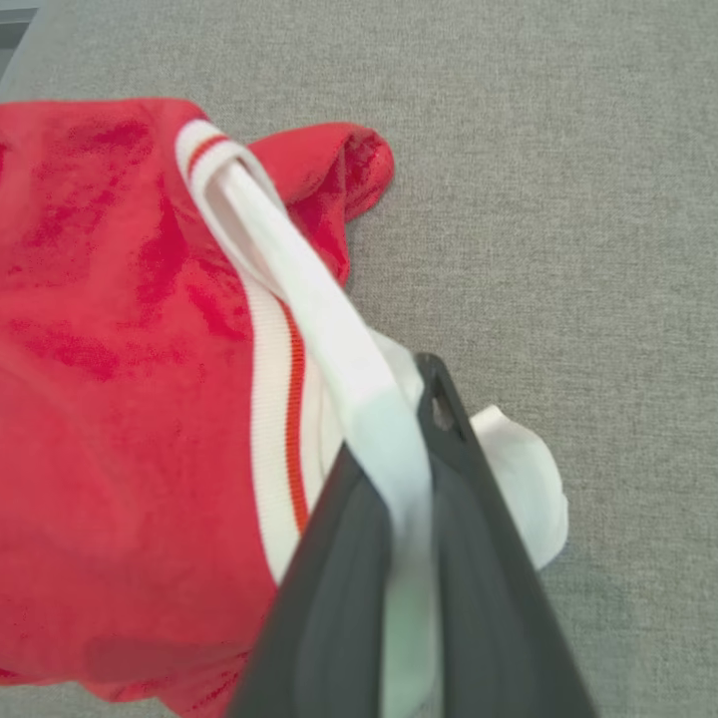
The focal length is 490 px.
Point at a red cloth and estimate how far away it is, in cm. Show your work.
Location: (30, 427)
Endpoints: (1, 106), (53, 681)
Apparent size = sqrt((53 - 1)**2 + (681 - 106)**2) = 577 px
Actual size ~ 17.5 cm
Distance from the camera = focal length * actual size / apparent size = 490 * 17.5 / 577 = 14.9 cm
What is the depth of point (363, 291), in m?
0.185
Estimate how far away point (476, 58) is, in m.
0.210
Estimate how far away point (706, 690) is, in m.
0.151
